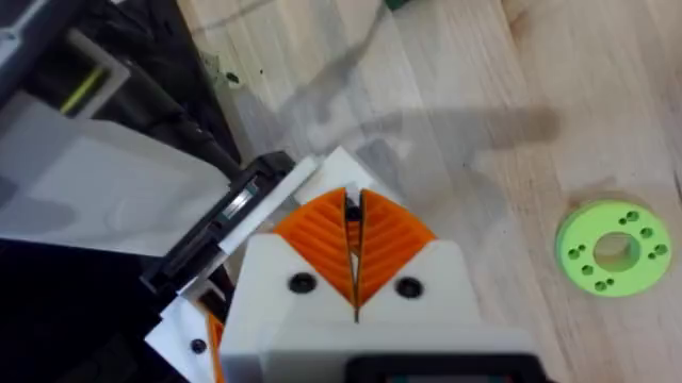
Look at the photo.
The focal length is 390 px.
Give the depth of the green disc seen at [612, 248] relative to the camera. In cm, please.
The distance between the camera and the green disc seen at [612, 248] comes out to 36.1 cm.
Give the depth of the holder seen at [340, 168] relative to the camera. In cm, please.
The distance between the camera and the holder seen at [340, 168] comes out to 21.2 cm.
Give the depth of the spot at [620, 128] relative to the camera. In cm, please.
The distance between the camera and the spot at [620, 128] comes out to 34.5 cm.
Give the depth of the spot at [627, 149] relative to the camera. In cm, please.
The distance between the camera and the spot at [627, 149] comes out to 34.7 cm.
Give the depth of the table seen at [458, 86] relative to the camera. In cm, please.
The distance between the camera and the table seen at [458, 86] comes out to 36.3 cm.
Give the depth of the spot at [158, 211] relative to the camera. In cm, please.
The distance between the camera and the spot at [158, 211] comes out to 18.5 cm.
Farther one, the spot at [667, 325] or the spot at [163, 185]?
As for the spot at [667, 325] and the spot at [163, 185], the farther away is the spot at [667, 325].
